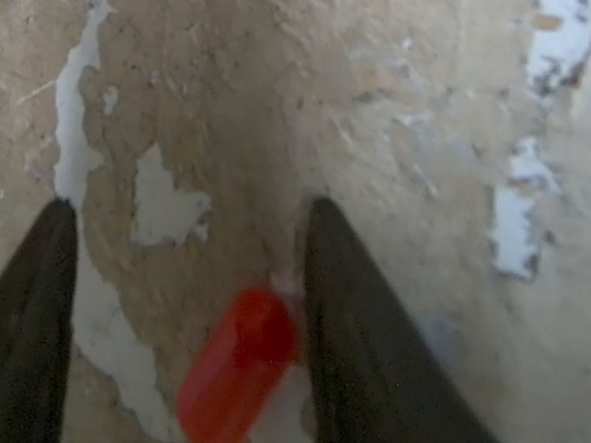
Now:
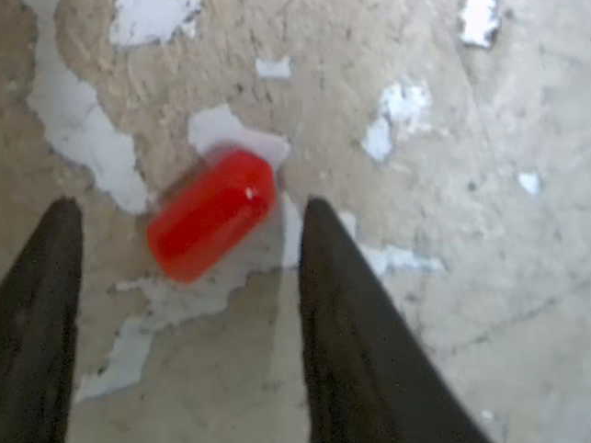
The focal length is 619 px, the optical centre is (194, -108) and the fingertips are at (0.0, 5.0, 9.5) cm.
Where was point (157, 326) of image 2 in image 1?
out of view
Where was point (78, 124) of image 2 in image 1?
[103, 329]
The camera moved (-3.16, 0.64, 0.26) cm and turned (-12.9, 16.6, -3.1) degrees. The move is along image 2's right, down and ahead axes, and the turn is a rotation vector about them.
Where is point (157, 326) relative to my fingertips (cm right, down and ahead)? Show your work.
Match in image 1: out of view, so can't triangulate
Depth by eye ≈ 11.3 cm
Right of the camera ≈ -0.7 cm
Down from the camera ≈ 7.4 cm
From the fingertips = (right, down, depth) - fingertips = (-0.7, 7.4, 11.3) - (0.0, 5.0, 9.5) = (-0.7, 2.4, 1.8) cm
Between the fingers? no
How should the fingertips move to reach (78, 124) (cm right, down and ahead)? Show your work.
Match in image 1: (103, 329)
Lens distortion: small
Corrected for the turn = (103, 329) rotated by (12.9, -16.6, 3.1) degrees = (-90, 163)
Parallax in x = -90 - 78 = -168 px
Pixels from centre = -90 - 194 = -284 px
Depth = (focal length × move right - pixels from centre × move ahead) / parallax = (619 × (-3.16) - (-284) × 0.26) / (-168) = (-1956.04 - (-73.84)) / (-168) = -1882.2 / (-168) = 11.2 cm
Right of the camera ≈ -2.1 cm
Down from the camera ≈ 3.9 cm
From the fingertips = (right, down, depth) - fingertips = (-2.1, 3.9, 11.2) - (0.0, 5.0, 9.5) = (-2.1, -1.1, 1.7) cm
Between the fingers? no
